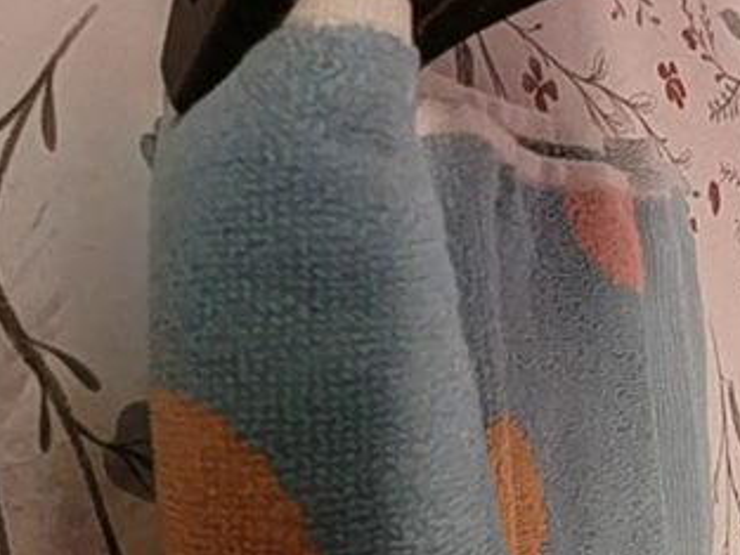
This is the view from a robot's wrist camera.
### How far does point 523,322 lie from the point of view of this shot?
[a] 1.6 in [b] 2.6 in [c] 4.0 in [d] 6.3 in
d

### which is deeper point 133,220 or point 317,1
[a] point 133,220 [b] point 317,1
a

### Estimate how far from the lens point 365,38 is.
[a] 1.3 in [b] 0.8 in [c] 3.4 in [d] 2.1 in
c

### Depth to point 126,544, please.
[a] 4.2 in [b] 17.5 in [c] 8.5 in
a

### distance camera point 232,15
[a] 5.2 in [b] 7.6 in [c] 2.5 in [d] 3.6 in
d

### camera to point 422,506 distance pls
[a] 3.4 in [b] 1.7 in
a

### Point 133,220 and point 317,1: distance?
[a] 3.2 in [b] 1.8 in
b

